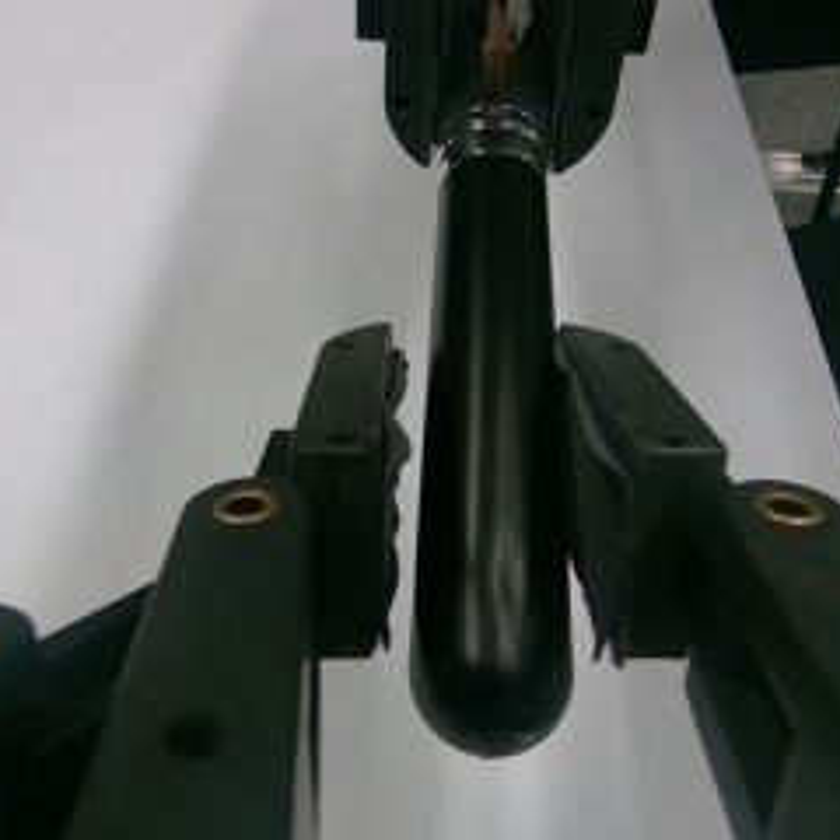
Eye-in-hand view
The glossy black handle located at (491,656) is approximately 1.7 cm in width.
